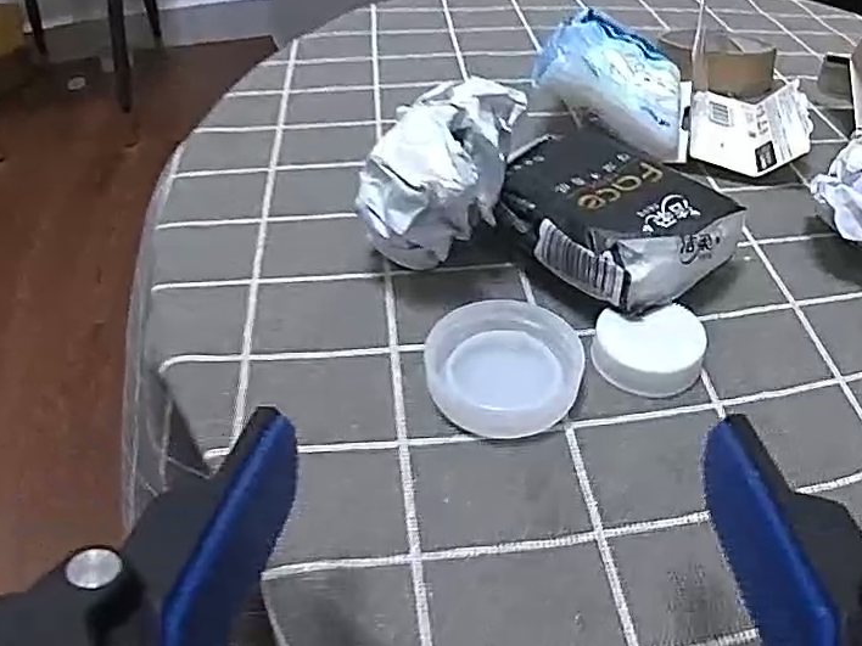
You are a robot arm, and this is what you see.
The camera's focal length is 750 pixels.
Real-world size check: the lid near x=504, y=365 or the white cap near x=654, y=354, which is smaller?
the white cap
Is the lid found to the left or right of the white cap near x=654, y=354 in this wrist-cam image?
left
